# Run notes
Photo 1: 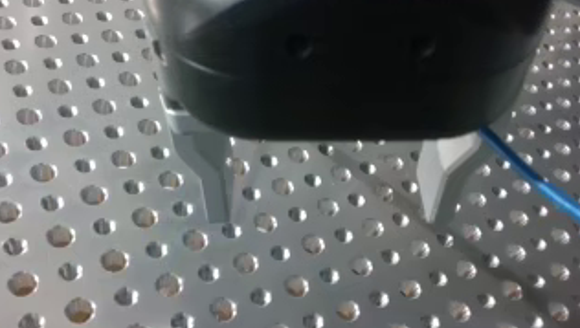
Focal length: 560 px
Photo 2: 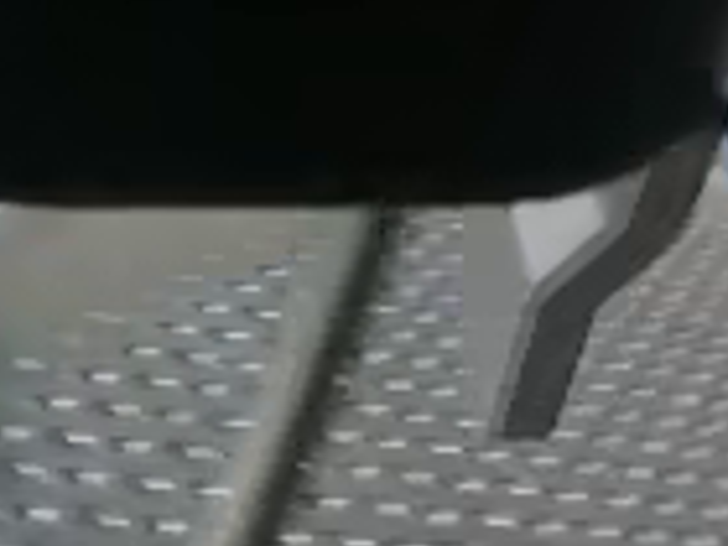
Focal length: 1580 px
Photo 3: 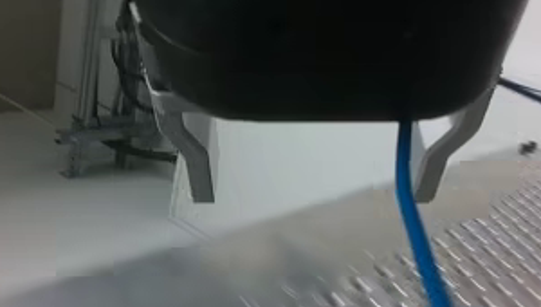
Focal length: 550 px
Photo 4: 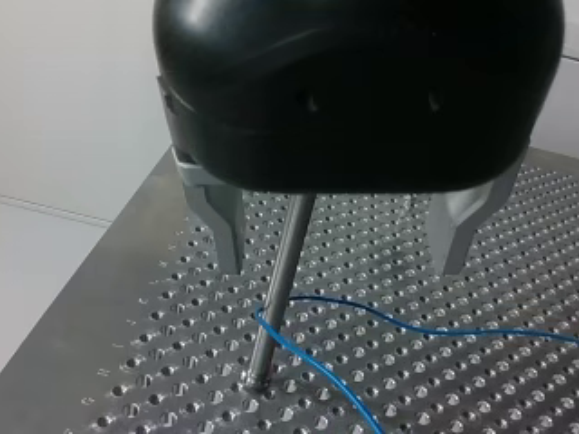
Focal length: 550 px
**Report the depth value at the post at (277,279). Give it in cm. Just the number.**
27.2

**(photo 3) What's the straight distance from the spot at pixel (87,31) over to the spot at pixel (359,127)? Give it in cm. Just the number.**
99.7

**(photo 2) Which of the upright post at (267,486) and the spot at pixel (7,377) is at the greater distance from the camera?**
spot at pixel (7,377)

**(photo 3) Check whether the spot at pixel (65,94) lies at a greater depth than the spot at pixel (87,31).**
yes

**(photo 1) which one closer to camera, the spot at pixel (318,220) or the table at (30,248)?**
table at (30,248)

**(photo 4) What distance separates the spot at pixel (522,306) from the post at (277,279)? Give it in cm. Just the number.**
25.2

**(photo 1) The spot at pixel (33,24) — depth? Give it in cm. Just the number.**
25.0

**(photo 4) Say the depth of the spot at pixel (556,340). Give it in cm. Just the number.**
40.3

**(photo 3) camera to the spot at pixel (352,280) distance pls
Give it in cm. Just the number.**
22.5

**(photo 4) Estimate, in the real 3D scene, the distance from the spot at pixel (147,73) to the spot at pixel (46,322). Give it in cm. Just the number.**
98.9

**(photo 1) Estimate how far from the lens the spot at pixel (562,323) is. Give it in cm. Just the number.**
21.9

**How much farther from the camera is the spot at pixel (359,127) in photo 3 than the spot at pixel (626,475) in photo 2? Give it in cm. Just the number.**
84.3

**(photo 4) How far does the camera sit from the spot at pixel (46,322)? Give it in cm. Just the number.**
32.6

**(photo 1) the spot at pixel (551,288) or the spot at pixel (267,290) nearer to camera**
spot at pixel (267,290)

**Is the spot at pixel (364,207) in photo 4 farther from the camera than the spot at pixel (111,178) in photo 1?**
yes

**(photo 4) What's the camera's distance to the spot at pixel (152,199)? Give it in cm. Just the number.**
45.1

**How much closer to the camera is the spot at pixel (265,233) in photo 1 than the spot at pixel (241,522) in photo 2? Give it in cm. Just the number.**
3.4

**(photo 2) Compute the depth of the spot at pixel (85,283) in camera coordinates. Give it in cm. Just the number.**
40.5

